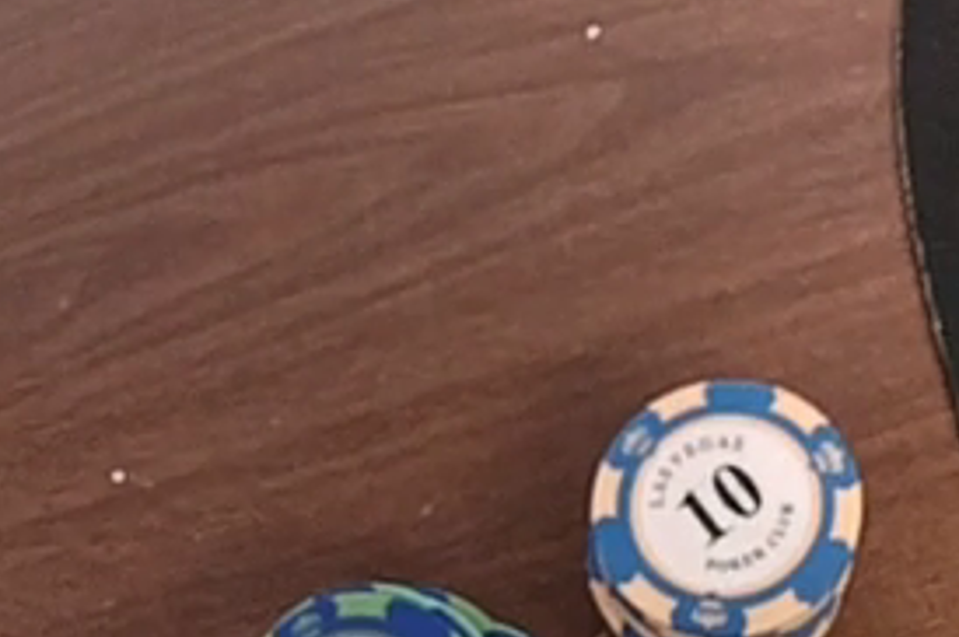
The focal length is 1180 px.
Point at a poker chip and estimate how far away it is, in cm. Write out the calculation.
Pixel: (729, 498)
Edge pixels: (589, 535), (859, 535)
Size in the image = 859 - 589 = 270 px
Real size ~ 4.0 cm
Depth = focal length * real size / size in the image = 1180 * 4.0 / 270 = 17.5 cm
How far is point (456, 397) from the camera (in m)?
0.229
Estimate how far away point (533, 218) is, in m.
0.245
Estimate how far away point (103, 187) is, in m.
0.274
